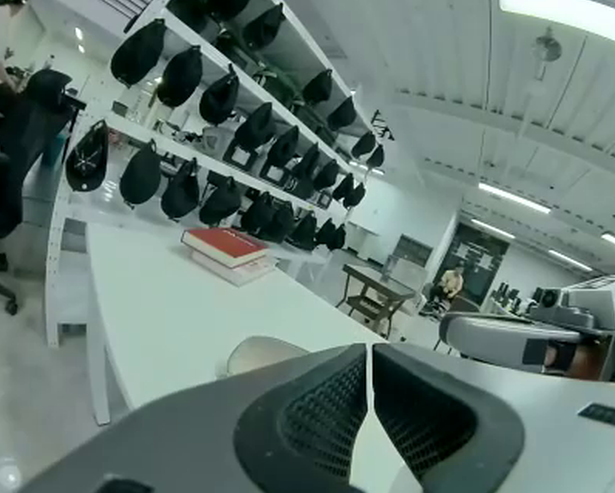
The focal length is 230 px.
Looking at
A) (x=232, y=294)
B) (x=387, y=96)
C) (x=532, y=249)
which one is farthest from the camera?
(x=532, y=249)

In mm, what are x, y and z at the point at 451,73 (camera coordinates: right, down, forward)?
(1379, -1785, 1699)

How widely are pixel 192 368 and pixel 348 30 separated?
276.6 cm

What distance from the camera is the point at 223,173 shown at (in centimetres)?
111.5

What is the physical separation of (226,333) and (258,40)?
1.131 m

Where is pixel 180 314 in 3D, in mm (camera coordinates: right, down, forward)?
(-233, 122, 411)

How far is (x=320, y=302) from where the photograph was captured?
75.1 cm

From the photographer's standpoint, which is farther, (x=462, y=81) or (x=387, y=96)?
(x=387, y=96)

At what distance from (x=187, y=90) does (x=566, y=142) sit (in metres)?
3.168

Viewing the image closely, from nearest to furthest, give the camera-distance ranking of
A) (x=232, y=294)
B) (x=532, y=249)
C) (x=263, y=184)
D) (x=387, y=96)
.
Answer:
(x=232, y=294) → (x=263, y=184) → (x=387, y=96) → (x=532, y=249)

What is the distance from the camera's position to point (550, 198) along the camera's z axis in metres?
2.484

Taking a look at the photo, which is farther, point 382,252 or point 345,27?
point 382,252

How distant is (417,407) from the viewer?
0.223 ft

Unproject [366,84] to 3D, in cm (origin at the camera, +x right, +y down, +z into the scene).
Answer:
(61.7, -191.0, 230.8)

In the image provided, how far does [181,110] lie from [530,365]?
22.022ft

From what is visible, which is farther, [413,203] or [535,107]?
[413,203]

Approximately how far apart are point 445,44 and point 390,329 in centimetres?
295.4

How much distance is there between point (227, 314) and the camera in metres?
0.485

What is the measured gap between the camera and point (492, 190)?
2.724 metres

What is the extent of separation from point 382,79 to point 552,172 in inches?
104.27

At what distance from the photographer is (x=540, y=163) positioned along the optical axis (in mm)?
1982

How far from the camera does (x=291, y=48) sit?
113.0 centimetres

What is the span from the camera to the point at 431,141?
3249mm
